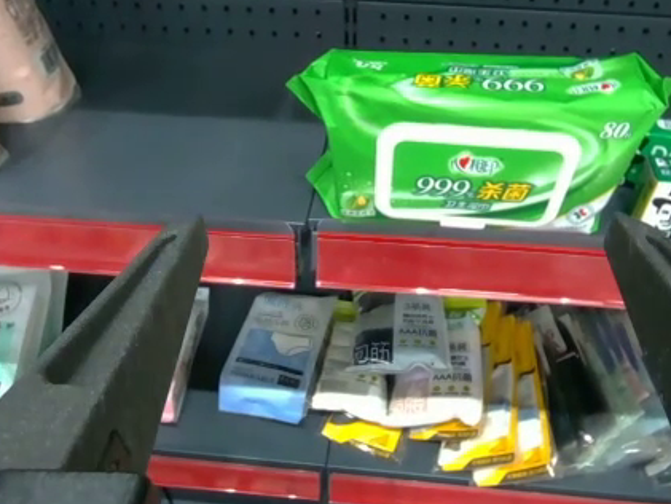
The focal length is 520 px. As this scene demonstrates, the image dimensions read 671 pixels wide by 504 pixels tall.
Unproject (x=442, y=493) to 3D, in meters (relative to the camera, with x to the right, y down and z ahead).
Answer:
(0.133, 0.299, 0.656)

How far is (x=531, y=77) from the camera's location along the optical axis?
0.31m

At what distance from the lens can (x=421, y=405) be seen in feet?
2.19

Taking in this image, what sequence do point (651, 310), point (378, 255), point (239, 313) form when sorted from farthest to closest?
1. point (239, 313)
2. point (378, 255)
3. point (651, 310)

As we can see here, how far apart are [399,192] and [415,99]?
0.06 meters

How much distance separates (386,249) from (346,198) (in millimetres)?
45

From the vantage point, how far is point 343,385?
0.70 metres

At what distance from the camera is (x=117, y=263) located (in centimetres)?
39.8

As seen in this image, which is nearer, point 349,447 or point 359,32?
point 359,32

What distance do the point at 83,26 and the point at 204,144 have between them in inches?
10.58

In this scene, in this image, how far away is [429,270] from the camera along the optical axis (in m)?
0.36

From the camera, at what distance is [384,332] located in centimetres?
71.4

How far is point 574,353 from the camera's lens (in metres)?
0.73

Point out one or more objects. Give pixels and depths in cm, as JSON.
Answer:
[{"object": "green wipes pack", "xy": [470, 139], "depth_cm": 29.8}]

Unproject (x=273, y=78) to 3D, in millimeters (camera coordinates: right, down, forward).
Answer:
(-61, -174, 544)

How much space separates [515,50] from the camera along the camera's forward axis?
561 mm

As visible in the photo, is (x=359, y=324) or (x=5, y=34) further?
(x=359, y=324)

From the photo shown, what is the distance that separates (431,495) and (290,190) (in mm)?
458
